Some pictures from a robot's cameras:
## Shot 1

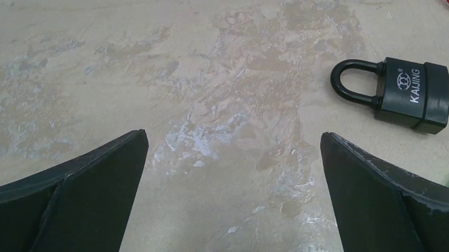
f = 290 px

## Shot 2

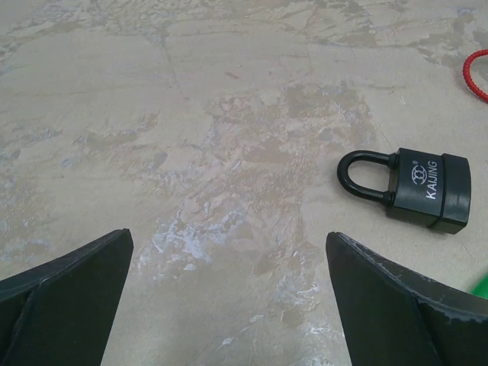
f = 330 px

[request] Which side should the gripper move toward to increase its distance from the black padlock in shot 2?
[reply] Left.
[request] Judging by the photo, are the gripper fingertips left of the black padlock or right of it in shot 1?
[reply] Left.
